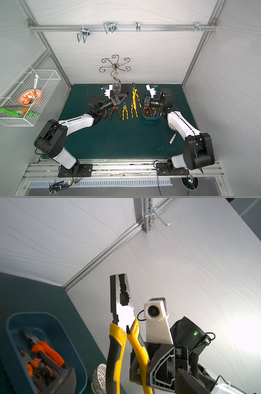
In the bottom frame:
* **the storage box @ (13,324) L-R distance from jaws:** 28 centimeters to the left.
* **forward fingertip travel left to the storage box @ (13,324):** 20 centimeters.
